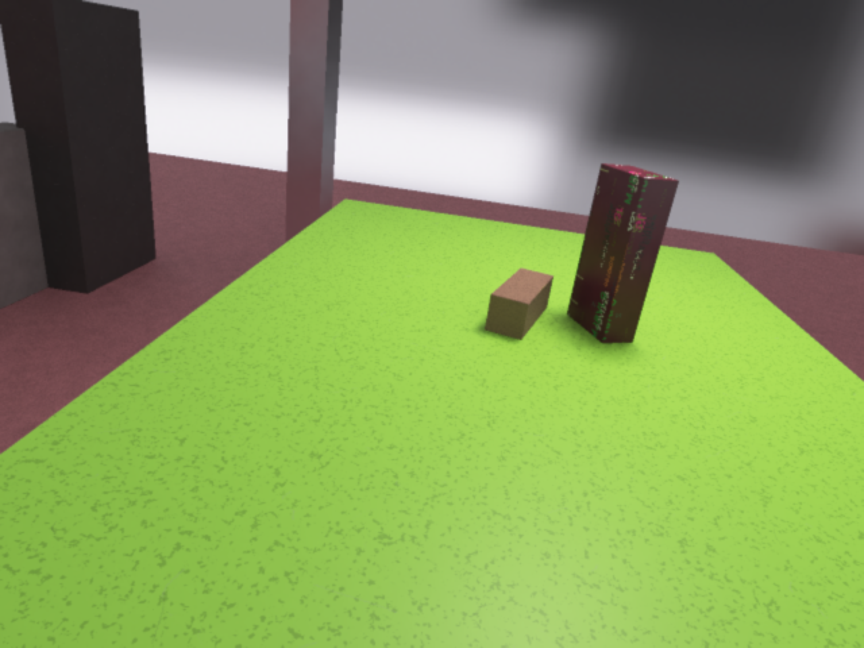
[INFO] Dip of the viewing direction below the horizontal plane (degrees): 23 degrees
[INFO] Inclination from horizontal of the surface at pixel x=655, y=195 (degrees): 90 degrees
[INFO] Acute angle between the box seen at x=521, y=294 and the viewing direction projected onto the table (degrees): 21 degrees
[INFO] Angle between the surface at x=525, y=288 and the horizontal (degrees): 0 degrees
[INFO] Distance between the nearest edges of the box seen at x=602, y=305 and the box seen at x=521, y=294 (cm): 2.9 centimetres
